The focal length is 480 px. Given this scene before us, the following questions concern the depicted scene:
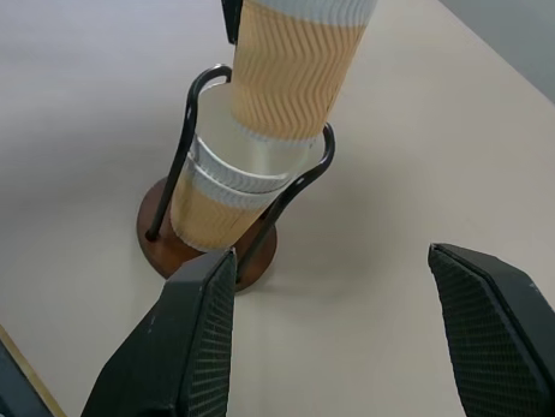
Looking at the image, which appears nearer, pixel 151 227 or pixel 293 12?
pixel 293 12

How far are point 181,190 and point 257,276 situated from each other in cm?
9.6

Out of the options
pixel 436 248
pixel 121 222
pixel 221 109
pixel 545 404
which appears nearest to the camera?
pixel 545 404

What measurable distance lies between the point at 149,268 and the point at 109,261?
0.087 feet

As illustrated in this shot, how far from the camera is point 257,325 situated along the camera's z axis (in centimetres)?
33.8

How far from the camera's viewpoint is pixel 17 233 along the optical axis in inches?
11.93

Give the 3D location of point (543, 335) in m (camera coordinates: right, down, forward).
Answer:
(0.038, 0.018, 0.067)

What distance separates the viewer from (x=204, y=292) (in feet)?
0.26

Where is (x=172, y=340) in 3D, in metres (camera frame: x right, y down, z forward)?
(-0.015, 0.019, 0.069)

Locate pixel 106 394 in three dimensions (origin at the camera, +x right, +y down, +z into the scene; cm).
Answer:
(-2.3, 2.5, 6.4)

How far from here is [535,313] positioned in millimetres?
71

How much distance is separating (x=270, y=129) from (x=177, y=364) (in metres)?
0.19

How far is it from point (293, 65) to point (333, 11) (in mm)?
30

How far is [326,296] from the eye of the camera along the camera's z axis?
369 mm

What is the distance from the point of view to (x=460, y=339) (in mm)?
88

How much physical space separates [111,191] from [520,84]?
0.69 meters

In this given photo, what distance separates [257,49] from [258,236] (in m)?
0.12

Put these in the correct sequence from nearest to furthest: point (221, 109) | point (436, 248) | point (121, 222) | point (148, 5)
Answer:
1. point (436, 248)
2. point (221, 109)
3. point (121, 222)
4. point (148, 5)

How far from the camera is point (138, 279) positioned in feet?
1.05

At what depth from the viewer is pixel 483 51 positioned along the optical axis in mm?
764

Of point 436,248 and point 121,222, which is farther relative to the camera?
point 121,222

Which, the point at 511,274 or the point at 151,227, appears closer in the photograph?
the point at 511,274

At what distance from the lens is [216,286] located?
0.276ft
